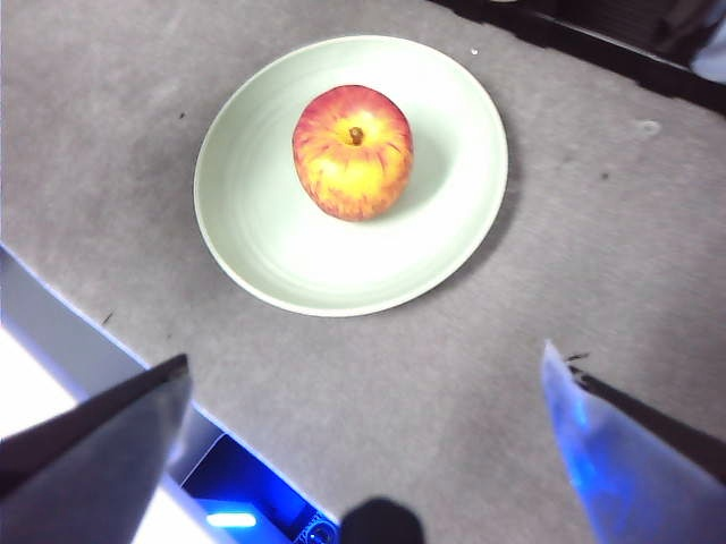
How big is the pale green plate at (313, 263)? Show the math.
Actual span ≈ 19.4 cm
Edge pixels: (195, 176), (505, 176)
Span in pixels = 505 − 195 = 310 px
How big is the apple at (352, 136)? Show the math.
Actual span ≈ 7.4 cm
Edge pixels: (352, 85), (352, 220)
Span in pixels = 220 − 85 = 135 px
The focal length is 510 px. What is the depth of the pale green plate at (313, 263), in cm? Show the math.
Depth = focal length × actual span ÷ span in pixels = 510 × 19.4 ÷ 310 = 31.9 cm
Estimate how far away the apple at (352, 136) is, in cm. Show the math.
Depth = focal length × actual span ÷ span in pixels = 510 × 7.4 ÷ 135 = 28.0 cm
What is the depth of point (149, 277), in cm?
34.0
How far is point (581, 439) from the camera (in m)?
0.091
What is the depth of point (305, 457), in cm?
28.7
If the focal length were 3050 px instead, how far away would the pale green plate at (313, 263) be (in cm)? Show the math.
Depth = focal length × actual span ÷ span in pixels = 3050 × 19.4 ÷ 310 = 190.9 cm
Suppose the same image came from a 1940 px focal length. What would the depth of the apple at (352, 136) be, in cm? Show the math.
Depth = focal length × actual span ÷ span in pixels = 1940 × 7.4 ÷ 135 = 106.3 cm
